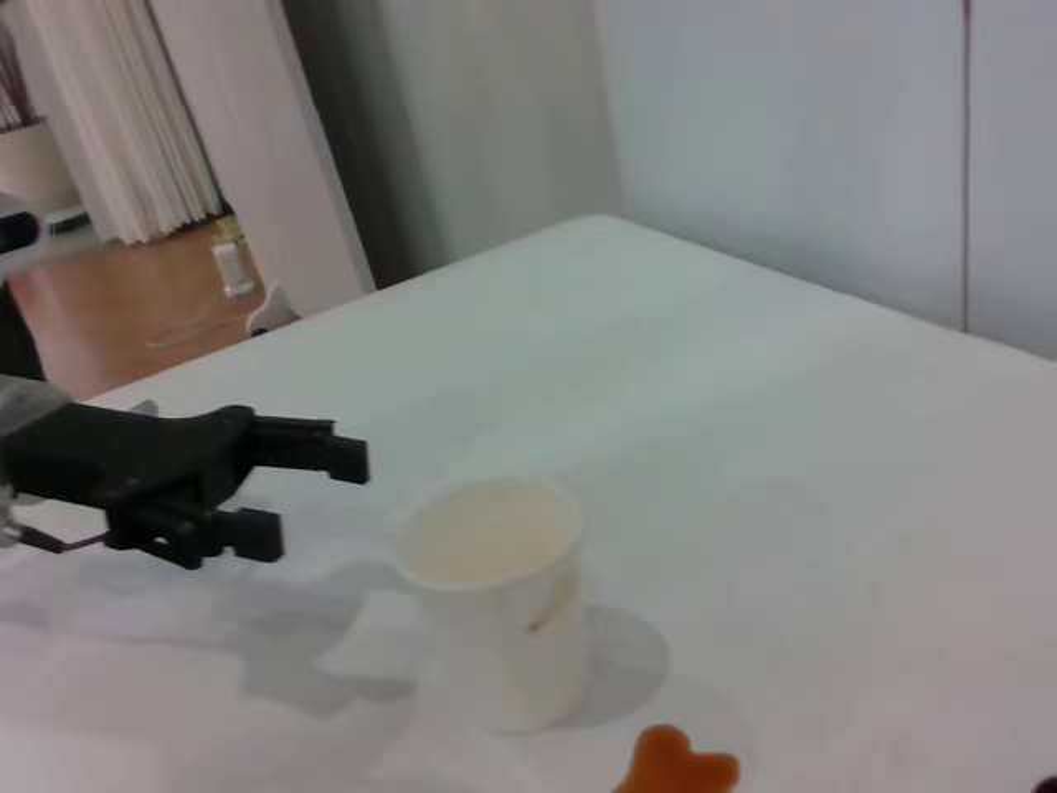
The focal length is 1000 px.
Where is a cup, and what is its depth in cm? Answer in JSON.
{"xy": [496, 595], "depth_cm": 35.6}
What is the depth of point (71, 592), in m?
0.550
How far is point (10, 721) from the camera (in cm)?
46.5
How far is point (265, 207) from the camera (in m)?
2.108
